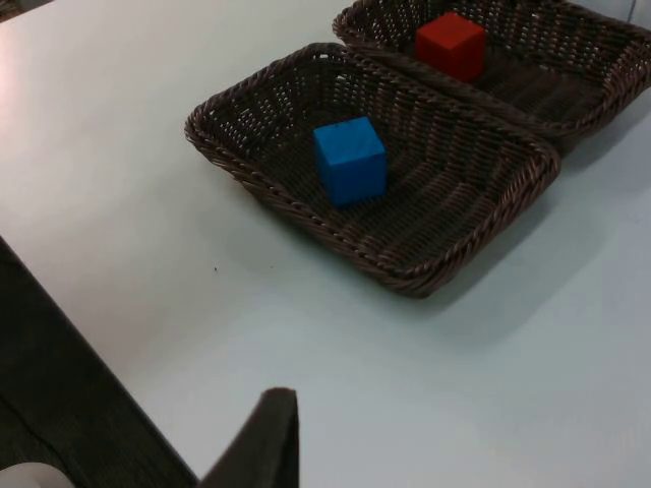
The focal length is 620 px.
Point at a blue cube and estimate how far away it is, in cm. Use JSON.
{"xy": [351, 159], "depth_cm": 50.8}
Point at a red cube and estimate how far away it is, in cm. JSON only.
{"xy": [450, 43], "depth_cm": 59.9}
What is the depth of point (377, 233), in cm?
51.9
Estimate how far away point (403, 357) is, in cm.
45.2
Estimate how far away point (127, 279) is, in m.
0.52
